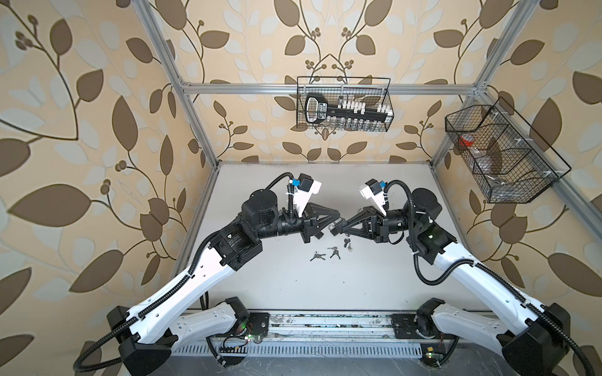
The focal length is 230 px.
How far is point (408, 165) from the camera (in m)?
1.231
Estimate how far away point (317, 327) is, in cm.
76.6
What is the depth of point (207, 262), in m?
0.445
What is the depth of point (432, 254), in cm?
52.3
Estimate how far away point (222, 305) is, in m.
0.636
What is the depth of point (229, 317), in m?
0.617
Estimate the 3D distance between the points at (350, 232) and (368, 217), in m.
0.060
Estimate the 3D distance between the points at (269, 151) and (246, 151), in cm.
11.8
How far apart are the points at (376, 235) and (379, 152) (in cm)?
75.2
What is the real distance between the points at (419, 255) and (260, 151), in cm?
91.4
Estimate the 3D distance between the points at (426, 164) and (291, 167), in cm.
72.6
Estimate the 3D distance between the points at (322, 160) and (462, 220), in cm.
72.3
